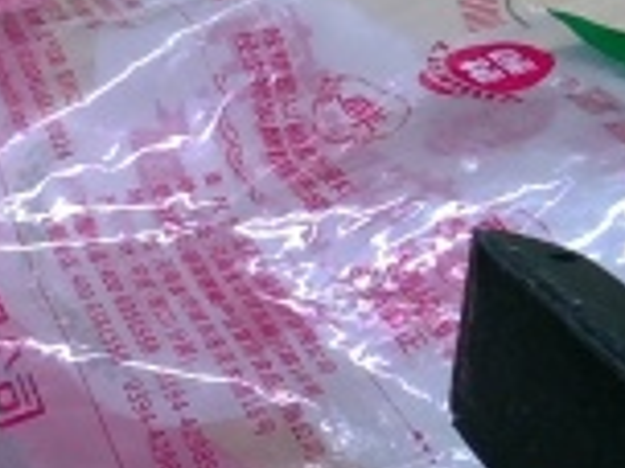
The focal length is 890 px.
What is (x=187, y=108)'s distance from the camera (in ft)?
0.541

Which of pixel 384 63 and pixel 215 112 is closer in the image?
pixel 215 112

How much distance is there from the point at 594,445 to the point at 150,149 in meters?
0.099

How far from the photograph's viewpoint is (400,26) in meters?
0.193

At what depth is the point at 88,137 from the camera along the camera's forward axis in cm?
15.6

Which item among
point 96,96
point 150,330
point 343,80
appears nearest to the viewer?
point 150,330

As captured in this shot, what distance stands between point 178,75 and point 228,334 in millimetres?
54

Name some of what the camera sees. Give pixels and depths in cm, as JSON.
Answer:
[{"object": "bag", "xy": [178, 277], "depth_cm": 14.8}]

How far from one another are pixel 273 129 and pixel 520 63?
0.177 feet

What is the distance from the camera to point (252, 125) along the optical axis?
0.553 ft

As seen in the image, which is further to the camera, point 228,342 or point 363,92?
point 363,92

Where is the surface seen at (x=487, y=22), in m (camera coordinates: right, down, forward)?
(0.035, -0.044, 0.198)

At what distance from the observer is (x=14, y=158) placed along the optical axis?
150 millimetres

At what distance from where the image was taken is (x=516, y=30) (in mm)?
198

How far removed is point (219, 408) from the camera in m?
0.132

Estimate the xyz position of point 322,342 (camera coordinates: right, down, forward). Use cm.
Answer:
(0.1, 1.8, 14.5)

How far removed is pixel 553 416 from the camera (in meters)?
0.090

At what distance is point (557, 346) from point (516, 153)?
0.086 metres
